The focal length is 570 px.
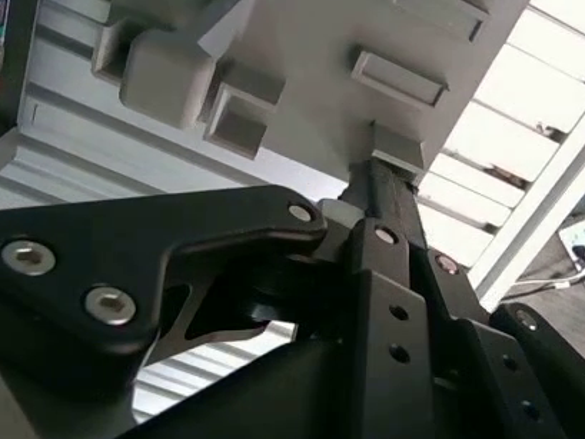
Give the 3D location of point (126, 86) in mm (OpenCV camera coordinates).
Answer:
(-61, -49, 216)

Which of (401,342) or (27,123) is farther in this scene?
(27,123)

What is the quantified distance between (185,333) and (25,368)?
3.3 centimetres

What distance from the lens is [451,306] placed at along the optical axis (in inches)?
4.42

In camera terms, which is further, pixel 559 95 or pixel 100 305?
pixel 559 95

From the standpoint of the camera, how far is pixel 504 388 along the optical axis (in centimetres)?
8.6

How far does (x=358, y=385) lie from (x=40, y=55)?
13.99 inches

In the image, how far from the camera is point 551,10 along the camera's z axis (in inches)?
12.37

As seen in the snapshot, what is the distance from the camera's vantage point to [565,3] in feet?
1.021

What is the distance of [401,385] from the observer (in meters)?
0.079

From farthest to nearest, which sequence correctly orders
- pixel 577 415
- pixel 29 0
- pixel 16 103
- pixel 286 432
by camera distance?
1. pixel 16 103
2. pixel 29 0
3. pixel 577 415
4. pixel 286 432

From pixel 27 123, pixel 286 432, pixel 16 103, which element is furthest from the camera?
pixel 27 123

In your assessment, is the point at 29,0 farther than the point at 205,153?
No

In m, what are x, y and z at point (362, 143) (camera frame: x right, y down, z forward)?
(0.046, -0.049, 0.365)

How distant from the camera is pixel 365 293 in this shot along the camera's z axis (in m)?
0.097

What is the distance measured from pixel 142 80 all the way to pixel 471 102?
21.5cm

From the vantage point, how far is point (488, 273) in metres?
0.416

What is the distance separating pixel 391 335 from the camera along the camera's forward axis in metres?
0.089

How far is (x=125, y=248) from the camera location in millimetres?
87

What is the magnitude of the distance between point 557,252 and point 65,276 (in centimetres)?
143.8

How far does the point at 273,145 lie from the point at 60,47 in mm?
143

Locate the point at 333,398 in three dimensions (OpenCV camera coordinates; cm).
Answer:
(0.6, 2.6, 8.1)
